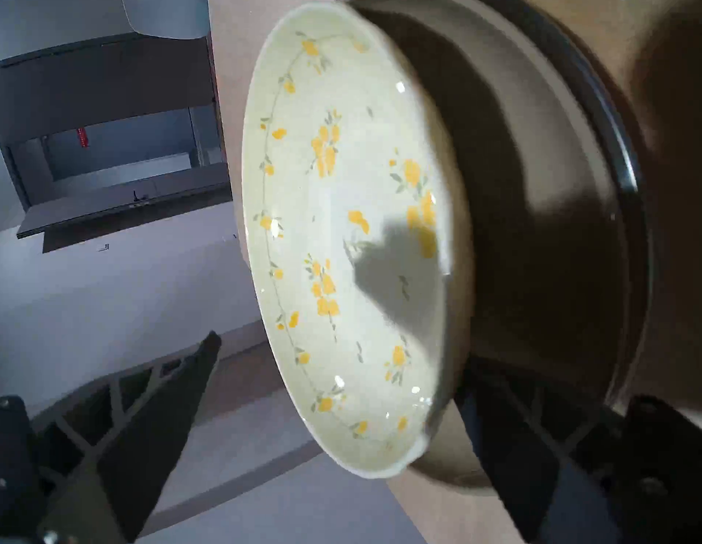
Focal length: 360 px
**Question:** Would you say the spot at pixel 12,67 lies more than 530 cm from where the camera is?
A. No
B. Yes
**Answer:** A

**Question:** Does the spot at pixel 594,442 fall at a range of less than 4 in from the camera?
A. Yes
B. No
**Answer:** A

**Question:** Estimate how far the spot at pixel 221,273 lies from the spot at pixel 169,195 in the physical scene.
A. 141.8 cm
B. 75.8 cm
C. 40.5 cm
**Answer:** A

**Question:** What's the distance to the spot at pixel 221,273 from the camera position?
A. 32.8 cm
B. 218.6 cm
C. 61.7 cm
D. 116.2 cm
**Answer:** B

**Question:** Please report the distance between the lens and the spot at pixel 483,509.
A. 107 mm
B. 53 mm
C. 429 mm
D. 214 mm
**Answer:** D

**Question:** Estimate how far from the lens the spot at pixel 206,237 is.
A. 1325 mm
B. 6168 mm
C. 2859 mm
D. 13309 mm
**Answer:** C

